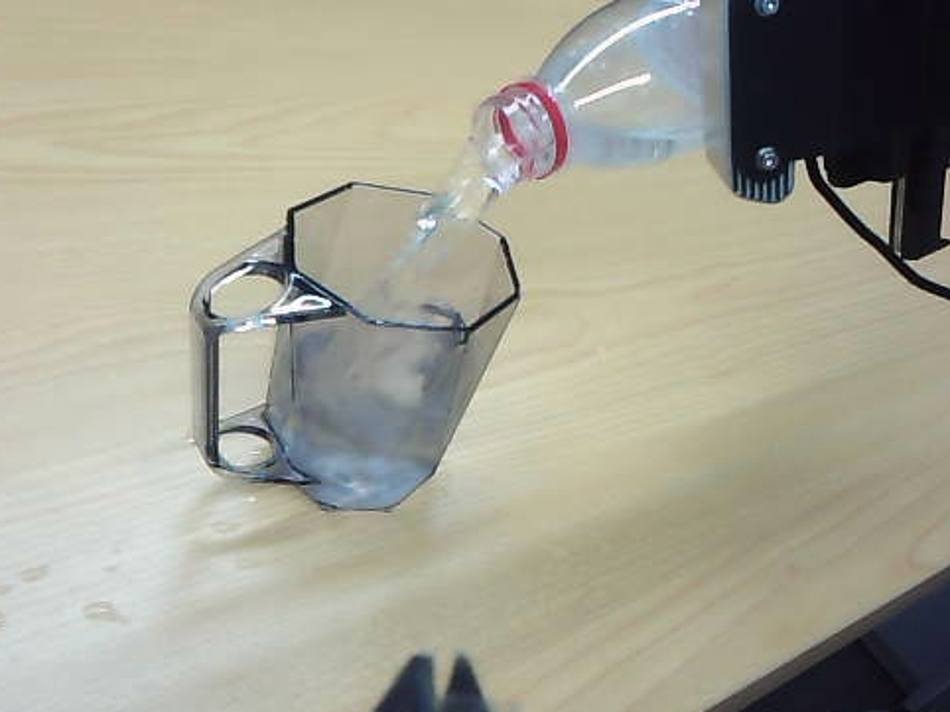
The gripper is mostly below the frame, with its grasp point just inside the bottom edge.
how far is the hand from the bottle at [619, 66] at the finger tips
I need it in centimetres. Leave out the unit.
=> 24.1
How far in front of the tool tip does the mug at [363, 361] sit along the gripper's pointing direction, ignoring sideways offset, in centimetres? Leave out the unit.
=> 18.0
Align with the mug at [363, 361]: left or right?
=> left
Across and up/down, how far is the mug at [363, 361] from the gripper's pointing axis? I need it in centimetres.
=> left 4.5 / down 6.7
